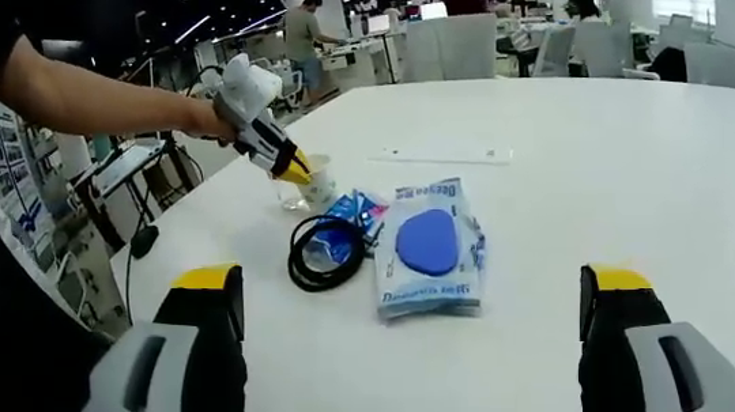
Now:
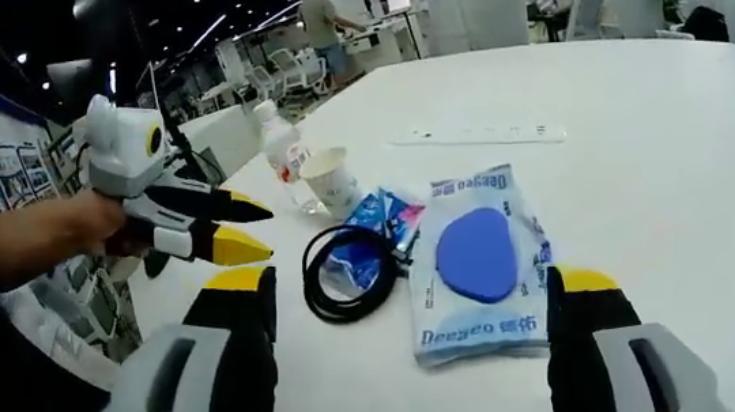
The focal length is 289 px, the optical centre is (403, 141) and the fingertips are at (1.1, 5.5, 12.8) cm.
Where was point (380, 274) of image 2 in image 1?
[351, 254]
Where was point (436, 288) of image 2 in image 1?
[395, 264]
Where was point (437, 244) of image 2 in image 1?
[397, 233]
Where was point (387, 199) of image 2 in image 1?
[359, 197]
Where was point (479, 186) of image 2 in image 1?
[433, 193]
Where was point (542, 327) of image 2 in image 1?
[473, 291]
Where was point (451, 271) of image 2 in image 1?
[407, 252]
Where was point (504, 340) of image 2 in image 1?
[443, 298]
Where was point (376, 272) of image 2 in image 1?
[348, 252]
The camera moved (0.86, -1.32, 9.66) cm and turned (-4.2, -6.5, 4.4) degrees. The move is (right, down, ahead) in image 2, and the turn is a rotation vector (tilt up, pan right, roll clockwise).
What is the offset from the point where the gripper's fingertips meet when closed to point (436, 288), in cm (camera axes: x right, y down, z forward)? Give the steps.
Same point in image 1: (395, 264)
Lens distortion: too large to triangulate
Depth ~ 24.9 cm
Right of the camera ~ 3.1 cm
Down from the camera ~ 14.2 cm
Offset = (right, down, depth) - fingertips = (3.1, 14.2, 24.9) - (1.1, 5.5, 12.8) = (2.0, 8.7, 12.1) cm
If I closed now, would that point be between the fingertips? no
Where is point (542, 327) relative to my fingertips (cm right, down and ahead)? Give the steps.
Same point in image 1: (473, 291)
Lens distortion: too large to triangulate
Depth ~ 17.7 cm
Right of the camera ~ 11.2 cm
Down from the camera ~ 15.0 cm
Offset = (right, down, depth) - fingertips = (11.2, 15.0, 17.7) - (1.1, 5.5, 12.8) = (10.1, 9.5, 4.9) cm
If I closed now, would that point be between the fingertips? no
